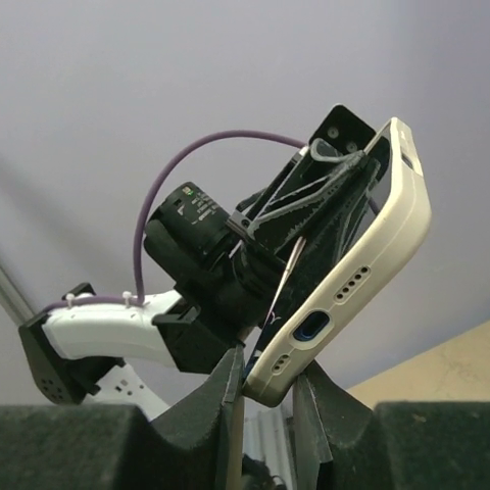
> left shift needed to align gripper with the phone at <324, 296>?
nope
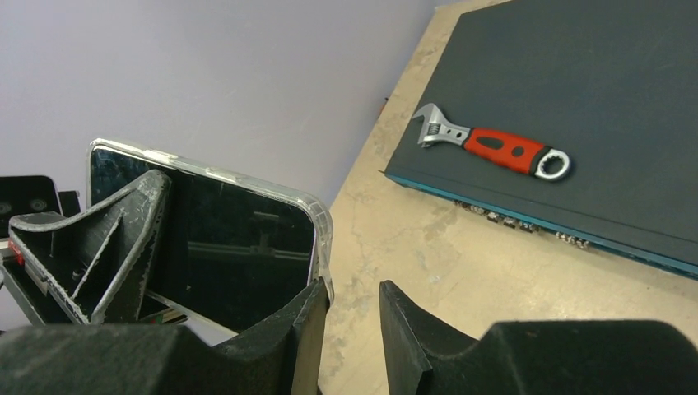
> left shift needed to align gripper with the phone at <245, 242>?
yep
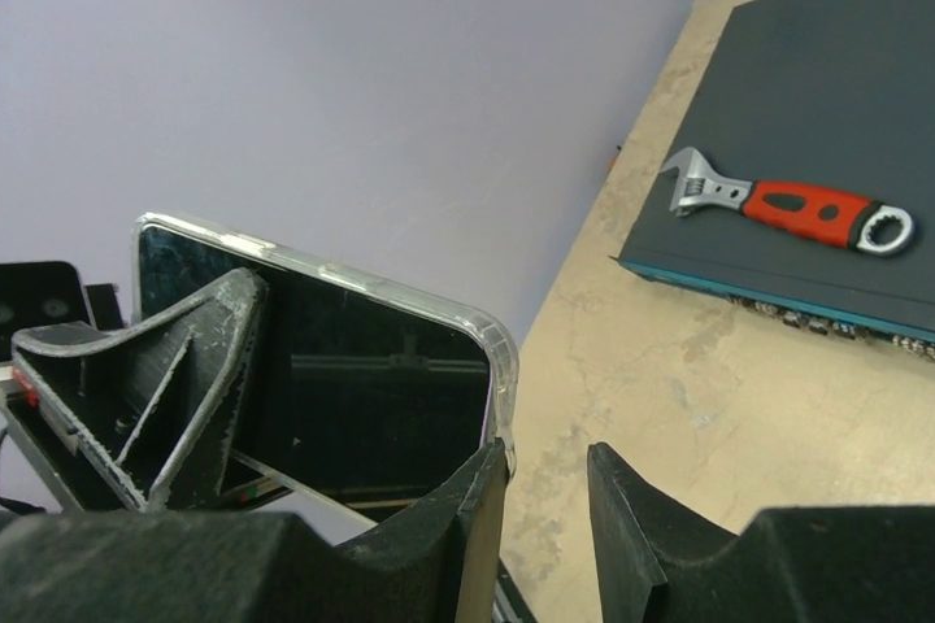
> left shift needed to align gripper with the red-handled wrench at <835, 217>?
nope
